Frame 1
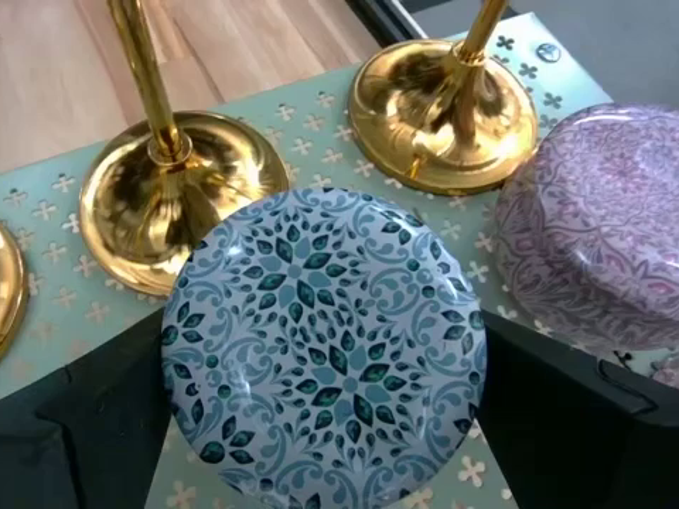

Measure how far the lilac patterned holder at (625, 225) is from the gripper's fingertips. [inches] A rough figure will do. 3 inches
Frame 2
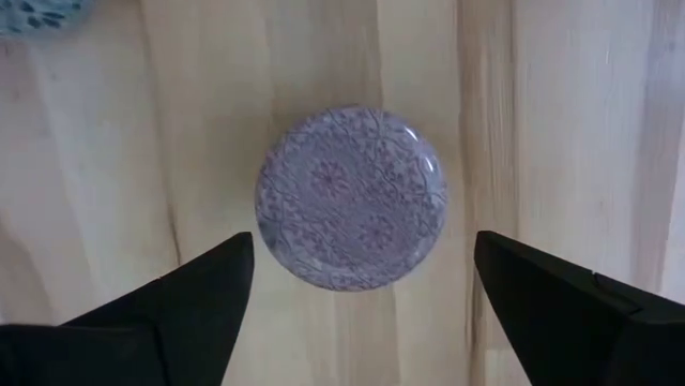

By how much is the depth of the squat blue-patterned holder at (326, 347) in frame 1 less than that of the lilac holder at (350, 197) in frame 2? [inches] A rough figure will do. 1 inch
